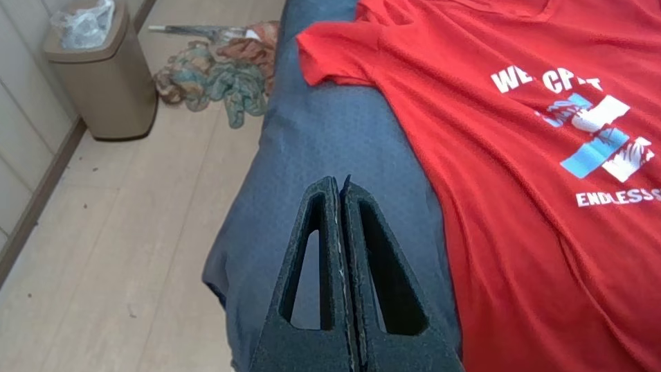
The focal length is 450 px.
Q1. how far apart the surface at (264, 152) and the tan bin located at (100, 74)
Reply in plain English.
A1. Measured point to point, the surface at (264, 152) and the tan bin located at (100, 74) are 0.81 m apart.

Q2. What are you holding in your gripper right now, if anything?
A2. Nothing, the gripper is empty.

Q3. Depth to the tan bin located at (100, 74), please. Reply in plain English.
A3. The camera sees the tan bin located at (100, 74) at a depth of 1.08 m.

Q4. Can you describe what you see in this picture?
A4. A red T-shirt with a white and blue print lies on a dark blue-grey padded surface, with a bin with a plastic liner and some crumpled cloth on the light wood-look floor beside it.

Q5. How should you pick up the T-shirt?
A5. Pinch a fold of the fabric gently between the fingers and lift slowly so it doesn't snag.

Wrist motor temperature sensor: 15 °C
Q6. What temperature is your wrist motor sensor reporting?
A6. 15 °C

